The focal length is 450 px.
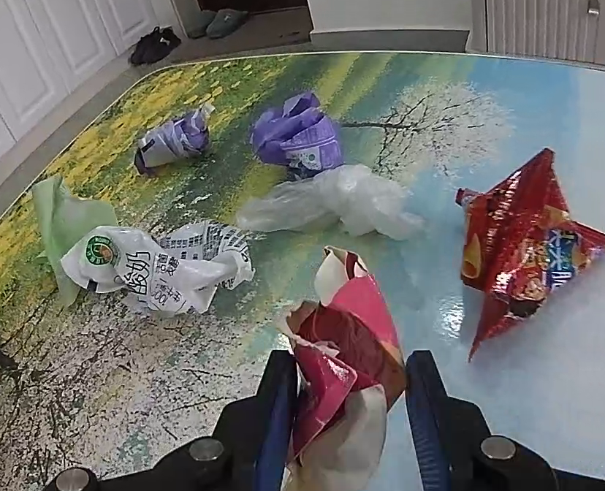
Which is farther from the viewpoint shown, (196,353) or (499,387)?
(196,353)

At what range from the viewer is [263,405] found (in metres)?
0.090

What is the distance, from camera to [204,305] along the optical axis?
0.223m

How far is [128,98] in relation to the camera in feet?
1.656

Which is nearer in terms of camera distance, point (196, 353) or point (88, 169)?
point (196, 353)

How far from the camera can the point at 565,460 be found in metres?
0.136

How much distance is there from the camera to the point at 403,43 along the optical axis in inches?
55.70

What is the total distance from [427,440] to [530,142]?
0.796 ft

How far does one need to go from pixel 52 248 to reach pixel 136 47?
7.522ft

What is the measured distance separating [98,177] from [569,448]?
1.327ft

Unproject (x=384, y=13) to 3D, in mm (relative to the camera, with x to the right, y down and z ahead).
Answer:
(264, -795, 1375)

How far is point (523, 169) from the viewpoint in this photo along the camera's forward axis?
156 mm

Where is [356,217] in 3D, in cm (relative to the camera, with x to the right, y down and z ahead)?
(2.8, -1.4, 22.9)

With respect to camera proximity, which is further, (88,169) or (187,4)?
(187,4)

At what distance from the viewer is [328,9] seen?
57.22 inches

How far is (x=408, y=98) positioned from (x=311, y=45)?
4.861 feet

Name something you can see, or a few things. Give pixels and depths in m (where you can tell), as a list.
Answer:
- white printed bag [159,271]: 0.201 m
- clear plastic bag [335,202]
- red snack packet [525,253]: 0.170 m

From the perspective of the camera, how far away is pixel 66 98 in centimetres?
186.1
